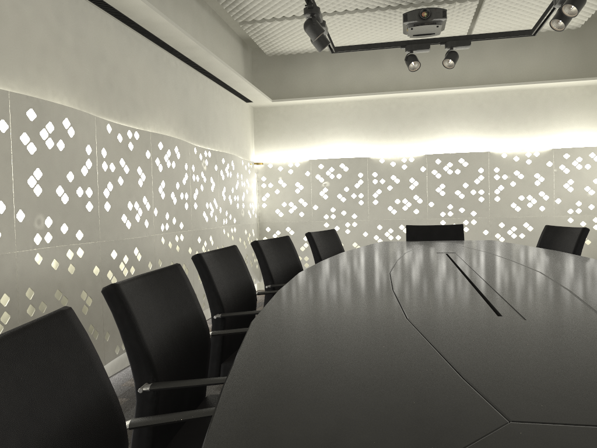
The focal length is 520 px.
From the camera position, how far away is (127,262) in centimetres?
293

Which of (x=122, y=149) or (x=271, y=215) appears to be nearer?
(x=122, y=149)

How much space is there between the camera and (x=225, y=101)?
15.8ft

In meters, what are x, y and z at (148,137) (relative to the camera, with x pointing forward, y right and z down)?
(3.23, -0.94, -0.54)

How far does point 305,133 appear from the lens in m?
5.61

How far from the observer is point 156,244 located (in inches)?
130

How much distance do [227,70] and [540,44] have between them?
3163mm

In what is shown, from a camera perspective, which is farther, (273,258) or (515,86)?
(515,86)

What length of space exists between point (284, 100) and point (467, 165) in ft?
6.49

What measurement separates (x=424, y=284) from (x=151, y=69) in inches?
101

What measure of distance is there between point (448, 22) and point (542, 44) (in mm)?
1246

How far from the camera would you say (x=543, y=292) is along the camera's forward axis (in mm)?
1424

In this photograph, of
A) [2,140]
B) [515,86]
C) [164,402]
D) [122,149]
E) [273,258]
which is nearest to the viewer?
[164,402]

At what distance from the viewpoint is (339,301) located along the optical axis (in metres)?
1.38

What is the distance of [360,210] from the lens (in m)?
5.39

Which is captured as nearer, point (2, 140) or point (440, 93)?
point (2, 140)

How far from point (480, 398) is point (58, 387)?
0.58 meters

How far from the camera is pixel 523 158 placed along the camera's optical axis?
5064 mm

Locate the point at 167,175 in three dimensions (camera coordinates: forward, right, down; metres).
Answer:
(3.46, -0.88, -0.33)

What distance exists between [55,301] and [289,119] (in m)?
3.75

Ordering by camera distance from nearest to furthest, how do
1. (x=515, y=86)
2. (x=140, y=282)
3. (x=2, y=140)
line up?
1. (x=140, y=282)
2. (x=2, y=140)
3. (x=515, y=86)

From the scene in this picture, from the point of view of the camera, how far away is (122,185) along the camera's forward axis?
2910 millimetres

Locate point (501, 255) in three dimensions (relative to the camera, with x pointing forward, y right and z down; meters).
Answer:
(2.46, 0.96, 0.15)
